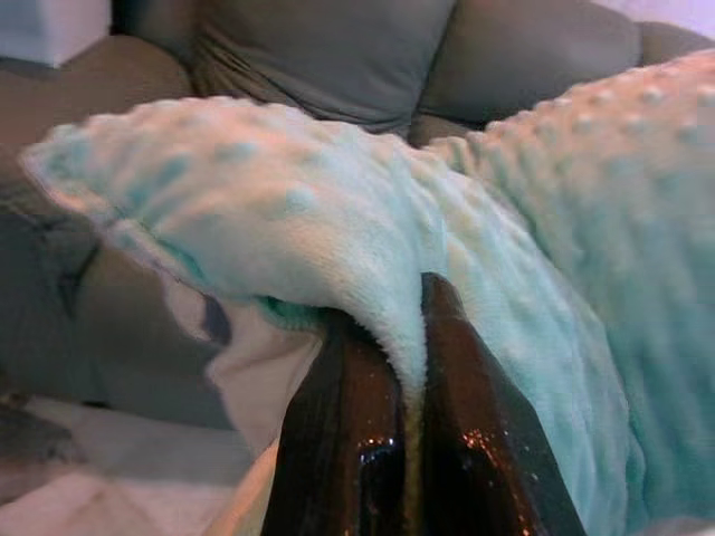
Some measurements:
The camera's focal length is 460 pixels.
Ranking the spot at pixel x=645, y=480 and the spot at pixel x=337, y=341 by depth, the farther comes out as the spot at pixel x=645, y=480.
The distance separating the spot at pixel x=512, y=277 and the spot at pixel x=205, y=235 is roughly 82 mm.
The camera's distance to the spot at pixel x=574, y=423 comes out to 112 mm.
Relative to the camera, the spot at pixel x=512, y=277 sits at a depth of 126 mm.
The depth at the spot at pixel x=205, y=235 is 95 mm.
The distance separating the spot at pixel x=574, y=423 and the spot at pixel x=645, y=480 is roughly 50 mm.
